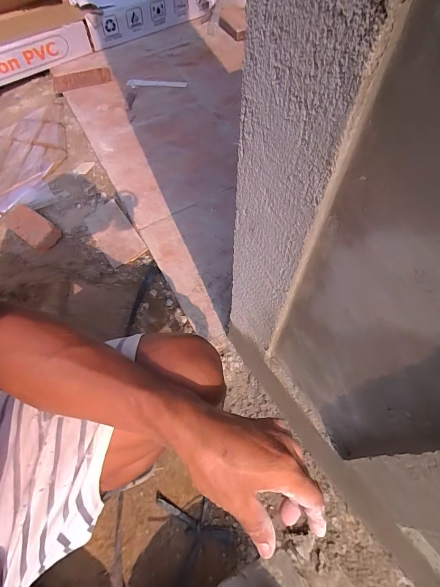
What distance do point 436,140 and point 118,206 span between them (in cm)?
79.8

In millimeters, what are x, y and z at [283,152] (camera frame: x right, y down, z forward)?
(45, -101, 230)

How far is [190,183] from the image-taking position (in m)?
0.867

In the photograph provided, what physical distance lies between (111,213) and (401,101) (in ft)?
2.608

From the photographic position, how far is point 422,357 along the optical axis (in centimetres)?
25.4

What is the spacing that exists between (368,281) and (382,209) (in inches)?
2.56

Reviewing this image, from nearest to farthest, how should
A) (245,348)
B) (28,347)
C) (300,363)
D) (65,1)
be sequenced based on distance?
(28,347) → (300,363) → (245,348) → (65,1)

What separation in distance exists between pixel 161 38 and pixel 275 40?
120.1 cm

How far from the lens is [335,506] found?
58.3 centimetres

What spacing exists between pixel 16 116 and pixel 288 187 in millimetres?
1174

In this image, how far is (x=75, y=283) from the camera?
0.770m

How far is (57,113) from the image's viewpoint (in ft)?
3.350

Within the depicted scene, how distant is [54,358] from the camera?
0.294 m

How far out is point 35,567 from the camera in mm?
346

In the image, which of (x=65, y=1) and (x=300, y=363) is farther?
(x=65, y=1)

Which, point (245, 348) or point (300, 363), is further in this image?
point (245, 348)

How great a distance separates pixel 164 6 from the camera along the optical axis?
3.372ft

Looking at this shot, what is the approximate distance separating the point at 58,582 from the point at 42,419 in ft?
1.279

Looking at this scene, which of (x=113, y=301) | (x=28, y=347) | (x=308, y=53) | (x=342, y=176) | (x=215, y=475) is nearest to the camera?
(x=308, y=53)

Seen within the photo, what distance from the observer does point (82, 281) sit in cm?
77.9

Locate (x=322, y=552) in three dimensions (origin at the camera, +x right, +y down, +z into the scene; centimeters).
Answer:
(16.6, 41.6, 56.7)

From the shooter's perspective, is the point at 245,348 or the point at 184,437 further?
the point at 245,348

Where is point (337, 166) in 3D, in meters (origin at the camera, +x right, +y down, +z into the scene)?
(0.073, -0.080, 0.203)
